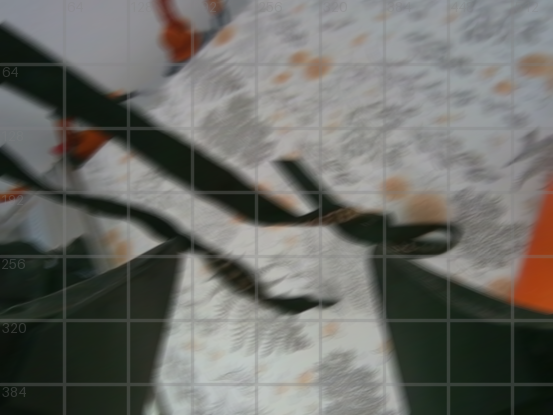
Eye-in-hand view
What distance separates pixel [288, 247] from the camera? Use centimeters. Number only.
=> 41
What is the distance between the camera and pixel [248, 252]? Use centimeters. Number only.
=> 43
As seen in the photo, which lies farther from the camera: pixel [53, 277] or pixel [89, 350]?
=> pixel [53, 277]
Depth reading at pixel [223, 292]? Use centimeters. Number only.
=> 43
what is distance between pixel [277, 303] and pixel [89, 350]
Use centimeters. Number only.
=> 33
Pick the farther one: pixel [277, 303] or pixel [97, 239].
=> pixel [97, 239]
